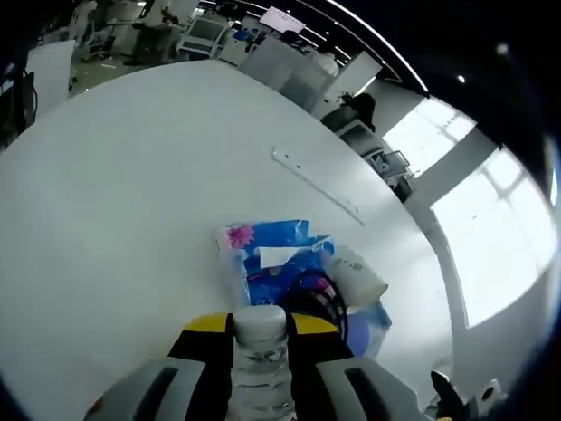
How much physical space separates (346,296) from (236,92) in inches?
22.06

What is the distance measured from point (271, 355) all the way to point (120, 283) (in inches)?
6.11

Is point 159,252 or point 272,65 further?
point 272,65

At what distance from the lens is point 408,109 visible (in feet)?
9.20

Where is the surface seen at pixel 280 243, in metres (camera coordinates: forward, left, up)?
(0.209, 0.001, -0.036)

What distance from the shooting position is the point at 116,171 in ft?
0.58

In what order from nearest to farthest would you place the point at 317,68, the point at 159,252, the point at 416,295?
the point at 159,252 → the point at 416,295 → the point at 317,68

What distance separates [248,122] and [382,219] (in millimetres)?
435

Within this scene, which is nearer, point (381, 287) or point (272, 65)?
point (381, 287)

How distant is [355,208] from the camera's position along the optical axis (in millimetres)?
428

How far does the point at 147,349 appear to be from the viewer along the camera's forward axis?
0.351 feet

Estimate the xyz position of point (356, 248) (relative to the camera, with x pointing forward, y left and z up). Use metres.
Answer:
(0.344, -0.146, -0.071)

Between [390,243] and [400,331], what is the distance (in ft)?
0.78

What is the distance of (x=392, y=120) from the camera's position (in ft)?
10.31

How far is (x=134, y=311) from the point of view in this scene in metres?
0.12

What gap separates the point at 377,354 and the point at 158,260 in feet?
1.19

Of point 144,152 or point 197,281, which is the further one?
point 144,152

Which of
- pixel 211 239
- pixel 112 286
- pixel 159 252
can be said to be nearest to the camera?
pixel 112 286

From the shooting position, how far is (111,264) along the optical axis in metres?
0.13

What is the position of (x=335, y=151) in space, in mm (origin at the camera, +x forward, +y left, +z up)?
(564, -172, 186)

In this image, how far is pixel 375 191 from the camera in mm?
578

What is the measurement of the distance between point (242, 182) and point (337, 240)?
0.629 ft

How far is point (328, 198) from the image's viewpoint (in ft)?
1.26
